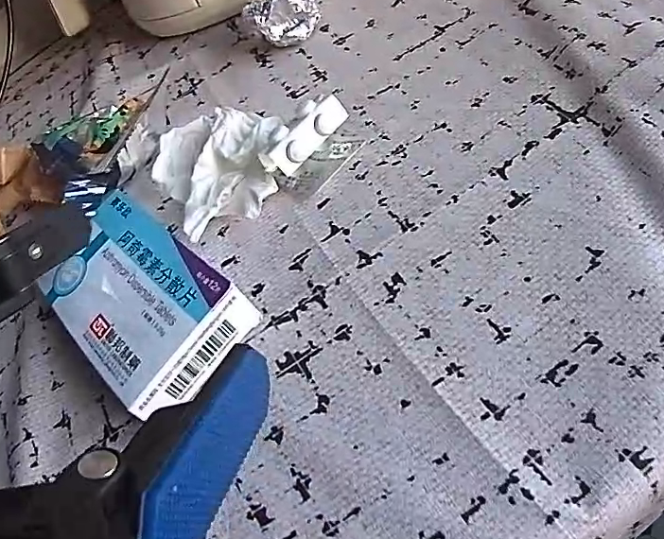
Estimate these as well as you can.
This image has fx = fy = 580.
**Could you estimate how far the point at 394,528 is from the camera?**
17.5 centimetres

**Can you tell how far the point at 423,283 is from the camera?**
21.9 centimetres

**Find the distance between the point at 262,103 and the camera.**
31.3 centimetres

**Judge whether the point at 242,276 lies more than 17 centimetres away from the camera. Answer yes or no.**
yes

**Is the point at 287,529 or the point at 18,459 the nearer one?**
the point at 287,529

